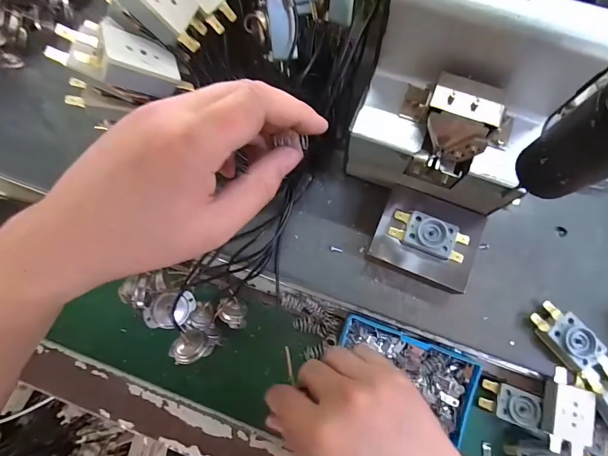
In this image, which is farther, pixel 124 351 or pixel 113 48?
pixel 124 351

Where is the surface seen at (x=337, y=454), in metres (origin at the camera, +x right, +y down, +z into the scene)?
(0.019, 0.123, 0.192)

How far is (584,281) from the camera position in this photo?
28.3cm

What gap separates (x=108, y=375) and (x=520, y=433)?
364mm

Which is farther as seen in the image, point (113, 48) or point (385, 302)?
point (385, 302)

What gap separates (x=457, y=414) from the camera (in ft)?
0.929

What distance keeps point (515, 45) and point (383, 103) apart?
0.084 m

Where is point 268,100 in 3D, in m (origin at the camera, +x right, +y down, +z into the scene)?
(-0.016, -0.057, 0.154)

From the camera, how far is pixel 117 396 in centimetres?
32.0

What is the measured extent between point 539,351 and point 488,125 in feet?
0.626

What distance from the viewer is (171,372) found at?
1.063 ft

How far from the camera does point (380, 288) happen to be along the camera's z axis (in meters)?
0.294

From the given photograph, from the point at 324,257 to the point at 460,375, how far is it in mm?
151

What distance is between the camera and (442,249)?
26.4 centimetres

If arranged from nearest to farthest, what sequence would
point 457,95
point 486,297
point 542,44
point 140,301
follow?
point 542,44 → point 457,95 → point 140,301 → point 486,297

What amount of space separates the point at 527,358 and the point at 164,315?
0.288 metres

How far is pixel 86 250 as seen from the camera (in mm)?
164

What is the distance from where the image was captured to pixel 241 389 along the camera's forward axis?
1.038 feet

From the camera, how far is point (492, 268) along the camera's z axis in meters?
0.292

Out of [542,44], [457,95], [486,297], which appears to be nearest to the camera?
[542,44]

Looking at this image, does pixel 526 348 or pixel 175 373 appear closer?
pixel 526 348

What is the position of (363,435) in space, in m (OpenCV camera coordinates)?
(0.034, 0.116, 0.196)

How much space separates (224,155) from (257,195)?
0.031 m
